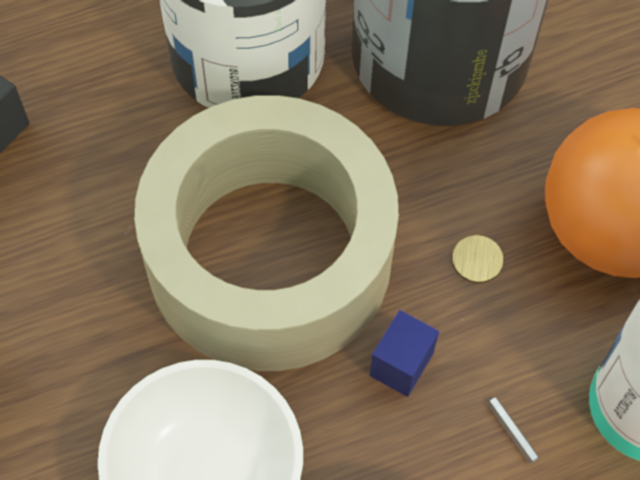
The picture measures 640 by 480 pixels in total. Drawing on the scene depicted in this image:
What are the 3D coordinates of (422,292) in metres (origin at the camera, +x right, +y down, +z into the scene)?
(0.046, 0.023, 0.556)

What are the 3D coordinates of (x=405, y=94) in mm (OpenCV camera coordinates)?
(39, -67, 571)

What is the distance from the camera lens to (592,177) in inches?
20.20

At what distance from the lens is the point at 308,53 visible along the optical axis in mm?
568

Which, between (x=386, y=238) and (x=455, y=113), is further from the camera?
(x=455, y=113)

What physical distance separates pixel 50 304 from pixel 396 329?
0.507ft

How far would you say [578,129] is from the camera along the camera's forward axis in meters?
0.536

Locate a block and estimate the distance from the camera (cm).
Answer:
(403,353), 51.5 cm

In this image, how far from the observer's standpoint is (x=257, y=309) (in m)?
0.499

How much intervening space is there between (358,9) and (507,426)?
0.195m

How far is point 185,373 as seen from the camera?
511 mm

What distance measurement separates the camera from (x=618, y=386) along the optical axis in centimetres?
48.9

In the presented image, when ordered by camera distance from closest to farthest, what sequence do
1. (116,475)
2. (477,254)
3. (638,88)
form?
1. (116,475)
2. (477,254)
3. (638,88)

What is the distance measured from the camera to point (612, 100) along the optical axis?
1.972 ft

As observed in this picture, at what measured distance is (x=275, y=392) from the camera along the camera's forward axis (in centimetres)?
50.4

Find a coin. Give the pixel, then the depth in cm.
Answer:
(477, 259), 56.1 cm

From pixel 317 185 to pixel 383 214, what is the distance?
5.8cm

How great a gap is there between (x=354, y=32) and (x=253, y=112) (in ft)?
0.244
